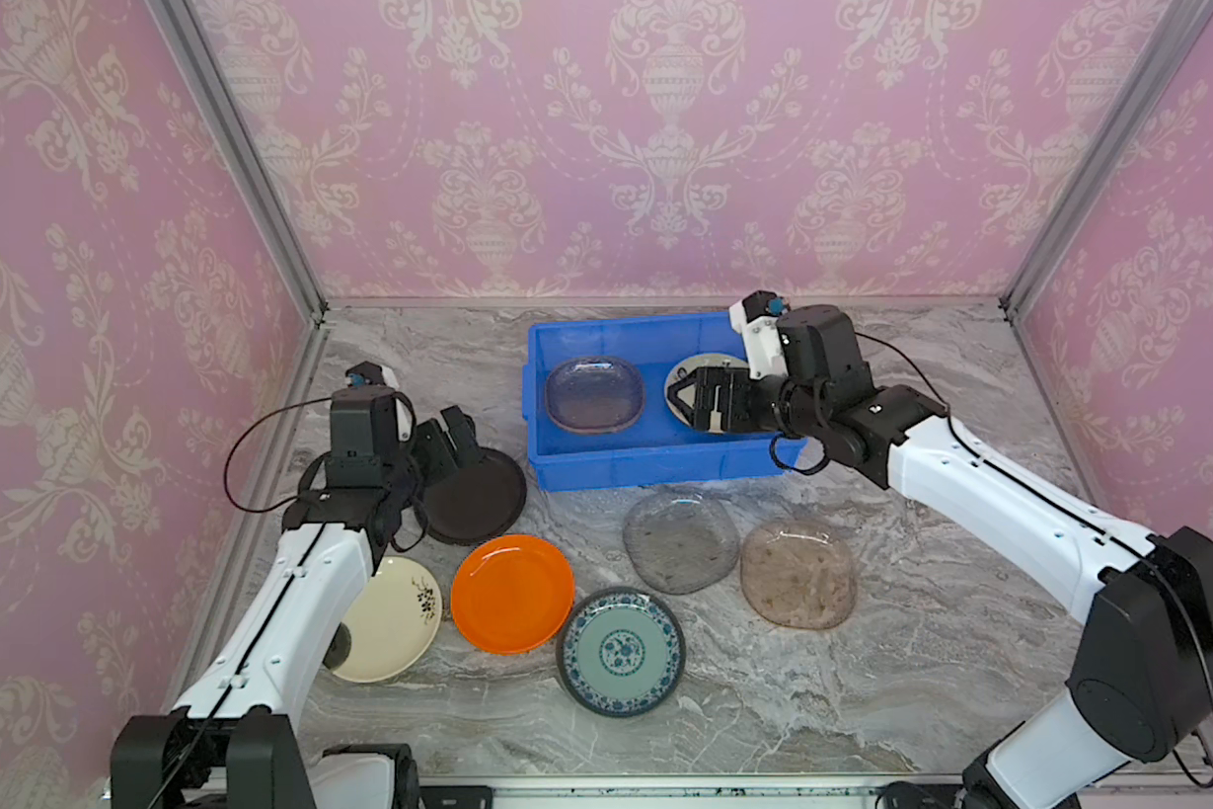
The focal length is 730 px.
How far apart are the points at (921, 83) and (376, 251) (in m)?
0.852
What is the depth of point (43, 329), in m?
0.705
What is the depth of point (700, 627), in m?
0.892
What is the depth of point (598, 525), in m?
0.975
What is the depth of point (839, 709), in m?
0.829
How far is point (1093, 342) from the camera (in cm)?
108.3
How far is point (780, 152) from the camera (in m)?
1.049
